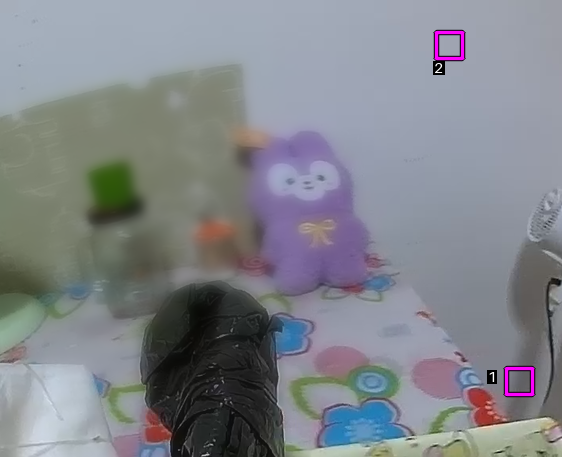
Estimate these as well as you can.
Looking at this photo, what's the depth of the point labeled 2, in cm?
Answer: 69 cm
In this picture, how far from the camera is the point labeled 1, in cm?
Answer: 92 cm
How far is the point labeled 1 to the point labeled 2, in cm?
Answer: 67 cm
